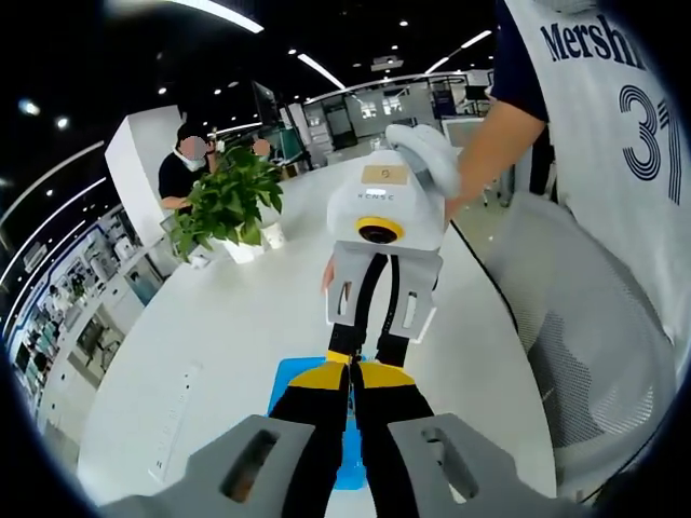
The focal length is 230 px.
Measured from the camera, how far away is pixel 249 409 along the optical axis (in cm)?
27.4

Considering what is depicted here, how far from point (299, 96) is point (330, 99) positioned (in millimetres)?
842

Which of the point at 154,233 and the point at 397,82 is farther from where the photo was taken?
the point at 397,82

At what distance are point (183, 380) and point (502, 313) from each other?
2.027 feet

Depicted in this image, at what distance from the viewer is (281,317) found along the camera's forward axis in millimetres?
433

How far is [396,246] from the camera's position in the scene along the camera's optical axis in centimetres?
15.1

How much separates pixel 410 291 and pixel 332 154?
19.762 ft

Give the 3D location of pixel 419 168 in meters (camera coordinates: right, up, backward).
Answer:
(0.040, 0.053, -0.120)

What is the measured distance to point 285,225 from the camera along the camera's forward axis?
33.36 inches

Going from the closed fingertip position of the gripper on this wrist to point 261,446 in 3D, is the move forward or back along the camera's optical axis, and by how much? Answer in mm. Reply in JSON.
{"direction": "back", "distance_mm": 71}

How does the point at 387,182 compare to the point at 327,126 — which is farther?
the point at 327,126

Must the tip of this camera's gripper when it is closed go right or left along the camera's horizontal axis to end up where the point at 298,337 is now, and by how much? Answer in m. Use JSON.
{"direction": "left", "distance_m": 0.094}

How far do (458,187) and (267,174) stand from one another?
587mm

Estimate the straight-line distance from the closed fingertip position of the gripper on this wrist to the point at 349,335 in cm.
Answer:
4.7

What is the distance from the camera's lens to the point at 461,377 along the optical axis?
0.241 meters

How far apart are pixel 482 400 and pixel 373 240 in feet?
0.802

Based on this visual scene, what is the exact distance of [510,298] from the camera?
306mm

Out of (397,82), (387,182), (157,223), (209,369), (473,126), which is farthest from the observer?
(397,82)

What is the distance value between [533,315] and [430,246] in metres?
0.269

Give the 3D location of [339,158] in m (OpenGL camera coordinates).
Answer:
(-0.258, 2.647, -5.439)

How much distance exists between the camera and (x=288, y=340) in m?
0.379

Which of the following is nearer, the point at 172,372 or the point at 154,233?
the point at 172,372

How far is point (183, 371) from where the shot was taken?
35.8cm

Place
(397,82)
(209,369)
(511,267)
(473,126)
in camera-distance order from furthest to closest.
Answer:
(397,82), (473,126), (209,369), (511,267)

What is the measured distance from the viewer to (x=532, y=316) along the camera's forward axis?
0.254 metres

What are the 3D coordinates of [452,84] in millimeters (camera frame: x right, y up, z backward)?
(2689, 4600, -4157)

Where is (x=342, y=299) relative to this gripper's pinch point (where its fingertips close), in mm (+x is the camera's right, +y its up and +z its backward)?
(-9, 29, -57)
